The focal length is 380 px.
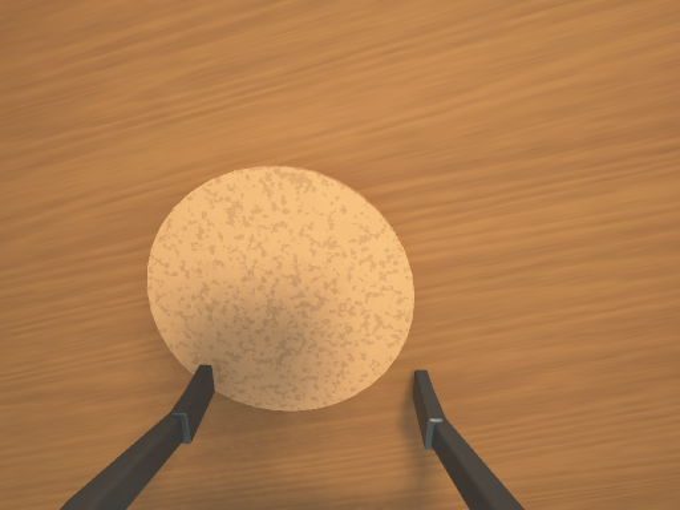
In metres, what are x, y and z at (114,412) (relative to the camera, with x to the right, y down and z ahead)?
(-0.099, 0.070, 0.167)

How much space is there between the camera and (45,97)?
125 mm

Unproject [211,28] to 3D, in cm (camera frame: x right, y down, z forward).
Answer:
(-3.9, -6.9, 11.6)

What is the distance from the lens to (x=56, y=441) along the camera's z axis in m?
0.17

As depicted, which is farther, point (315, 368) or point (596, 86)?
point (315, 368)

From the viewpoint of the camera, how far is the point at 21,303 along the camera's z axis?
151 mm

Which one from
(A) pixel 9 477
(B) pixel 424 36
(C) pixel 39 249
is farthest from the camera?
(A) pixel 9 477

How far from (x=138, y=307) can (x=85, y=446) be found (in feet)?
0.27

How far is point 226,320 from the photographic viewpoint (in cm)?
14.5

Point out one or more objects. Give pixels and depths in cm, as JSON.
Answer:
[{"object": "coaster", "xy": [280, 287], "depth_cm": 13.9}]

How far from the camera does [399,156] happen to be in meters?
0.13

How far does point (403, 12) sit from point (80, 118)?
0.11 meters

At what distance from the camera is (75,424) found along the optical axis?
0.17 m

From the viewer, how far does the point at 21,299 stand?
0.15 m

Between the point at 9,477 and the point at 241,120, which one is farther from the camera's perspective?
the point at 9,477

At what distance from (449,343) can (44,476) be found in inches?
7.93

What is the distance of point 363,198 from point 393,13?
5.5cm

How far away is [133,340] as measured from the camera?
6.09 inches
